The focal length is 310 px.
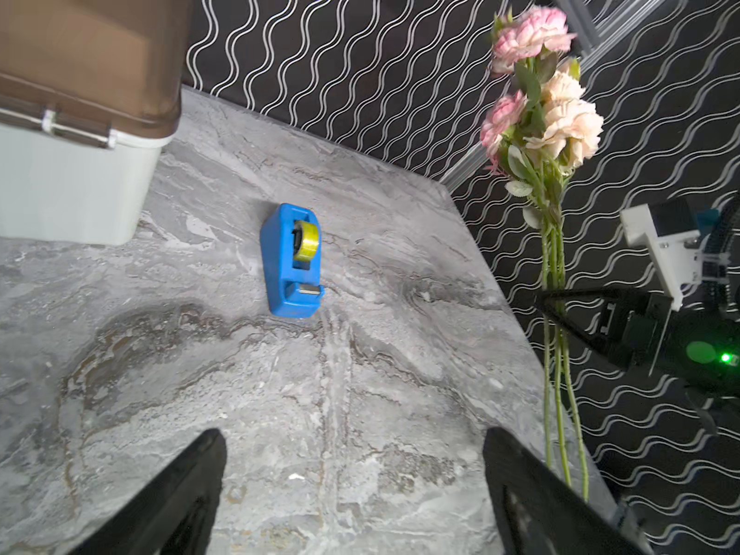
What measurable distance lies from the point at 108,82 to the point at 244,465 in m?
0.258

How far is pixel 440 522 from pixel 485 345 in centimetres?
28.3

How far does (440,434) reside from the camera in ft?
1.300

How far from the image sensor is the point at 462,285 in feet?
1.998

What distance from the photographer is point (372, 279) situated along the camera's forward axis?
0.450 metres

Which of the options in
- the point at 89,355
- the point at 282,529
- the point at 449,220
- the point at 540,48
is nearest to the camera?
the point at 89,355

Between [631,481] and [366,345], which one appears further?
[631,481]

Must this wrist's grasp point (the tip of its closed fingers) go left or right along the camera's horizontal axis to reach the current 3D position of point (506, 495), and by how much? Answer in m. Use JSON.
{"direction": "right", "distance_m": 0.042}

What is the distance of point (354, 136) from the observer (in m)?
0.597

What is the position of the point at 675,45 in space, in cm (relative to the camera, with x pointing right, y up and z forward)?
(53.3, 38.0, 54.4)

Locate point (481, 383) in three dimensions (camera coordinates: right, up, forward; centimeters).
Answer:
(17.1, -15.3, 49.6)

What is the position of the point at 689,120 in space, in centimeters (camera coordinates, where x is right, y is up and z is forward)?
(53.3, 24.5, 52.7)

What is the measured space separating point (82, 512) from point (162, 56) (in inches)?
9.92

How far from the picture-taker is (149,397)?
0.752 feet

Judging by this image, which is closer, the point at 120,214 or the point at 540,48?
the point at 120,214

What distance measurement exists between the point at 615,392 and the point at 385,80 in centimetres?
66.2

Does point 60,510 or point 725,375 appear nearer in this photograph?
point 60,510

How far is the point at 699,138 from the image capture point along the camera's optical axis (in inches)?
20.40

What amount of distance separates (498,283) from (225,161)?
2.071 ft

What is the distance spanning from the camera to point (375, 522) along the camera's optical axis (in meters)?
0.298

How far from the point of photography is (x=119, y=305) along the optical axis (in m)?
0.241

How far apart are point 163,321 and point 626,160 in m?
0.767

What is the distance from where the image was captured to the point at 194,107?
0.386 m

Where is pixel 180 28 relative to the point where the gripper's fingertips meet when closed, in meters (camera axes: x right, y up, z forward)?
(-0.096, 0.169, 0.056)

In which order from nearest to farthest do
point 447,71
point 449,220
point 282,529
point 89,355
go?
point 89,355, point 282,529, point 447,71, point 449,220

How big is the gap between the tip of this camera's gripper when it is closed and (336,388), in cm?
24.8

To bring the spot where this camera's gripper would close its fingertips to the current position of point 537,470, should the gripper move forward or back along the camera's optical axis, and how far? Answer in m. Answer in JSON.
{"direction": "back", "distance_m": 0.018}
